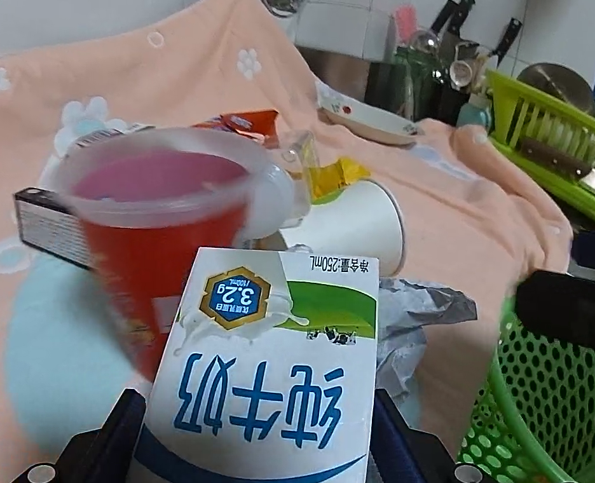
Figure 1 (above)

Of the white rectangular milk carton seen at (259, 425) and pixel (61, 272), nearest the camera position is the white rectangular milk carton seen at (259, 425).
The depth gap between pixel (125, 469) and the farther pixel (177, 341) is 2.6 cm.
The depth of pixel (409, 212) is 39.8 cm.
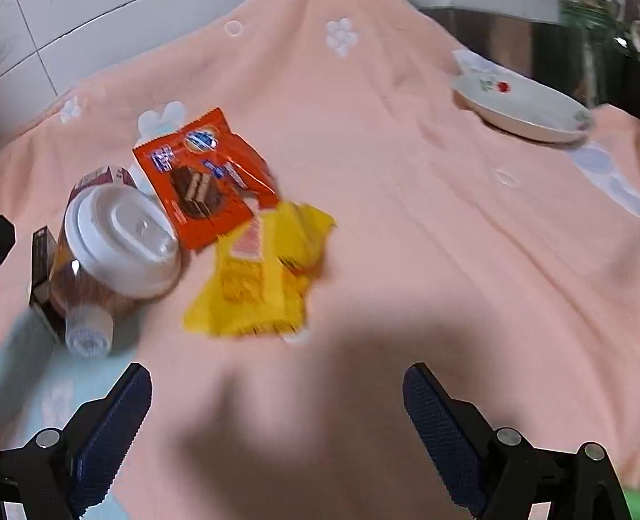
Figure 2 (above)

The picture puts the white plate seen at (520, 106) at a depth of 35.2 cm.
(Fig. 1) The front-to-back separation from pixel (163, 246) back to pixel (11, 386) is 2.7 cm.
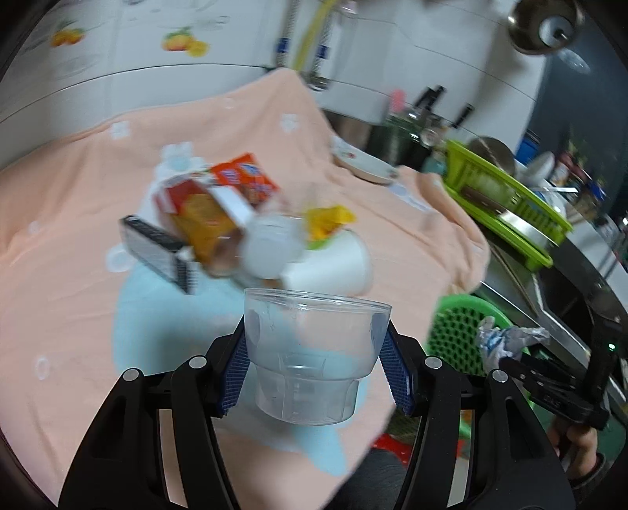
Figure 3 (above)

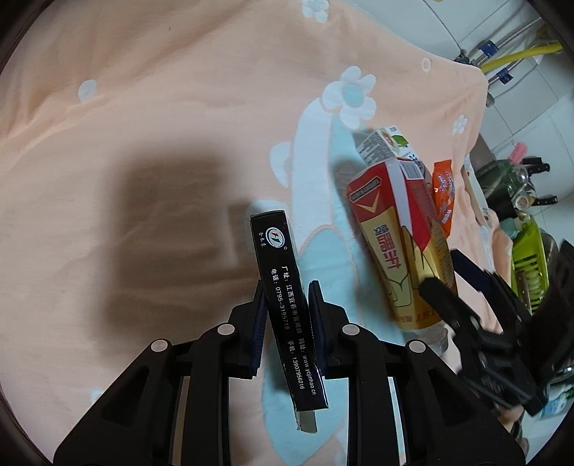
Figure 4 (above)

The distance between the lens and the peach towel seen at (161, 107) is 14.5 cm.
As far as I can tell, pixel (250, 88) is 17.9 cm from the camera.
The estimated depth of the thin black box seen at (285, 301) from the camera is 10.6 cm.
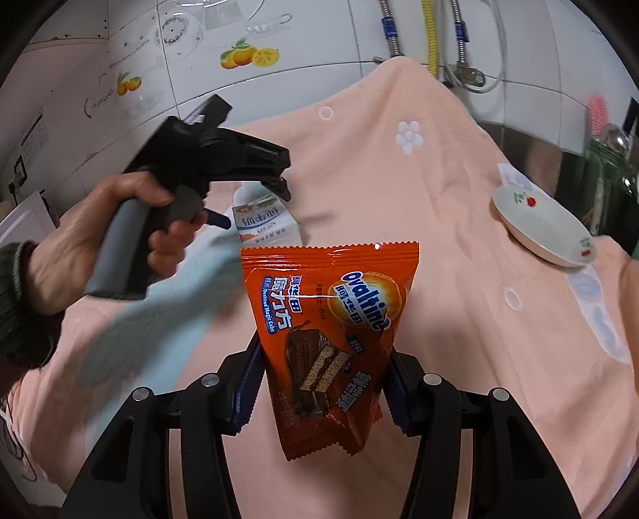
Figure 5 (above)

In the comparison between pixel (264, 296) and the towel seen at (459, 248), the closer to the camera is pixel (264, 296).
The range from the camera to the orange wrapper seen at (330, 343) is 8.3 cm.
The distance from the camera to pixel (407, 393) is 7.1 cm.
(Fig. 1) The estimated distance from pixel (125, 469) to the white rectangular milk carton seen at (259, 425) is 3.7 cm.
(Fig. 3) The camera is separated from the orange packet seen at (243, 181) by 31.9 cm.
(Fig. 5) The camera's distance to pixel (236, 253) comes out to 30.2 cm.
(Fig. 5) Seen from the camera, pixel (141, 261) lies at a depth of 12.1 cm.
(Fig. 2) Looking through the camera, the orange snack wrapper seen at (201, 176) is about 25.8 cm away.
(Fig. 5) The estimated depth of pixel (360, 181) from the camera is 32.9 cm.
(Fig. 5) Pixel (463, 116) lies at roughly 25.4 cm from the camera.
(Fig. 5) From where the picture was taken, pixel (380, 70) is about 26.4 cm away.
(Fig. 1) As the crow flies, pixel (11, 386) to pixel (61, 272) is 10.4 cm.
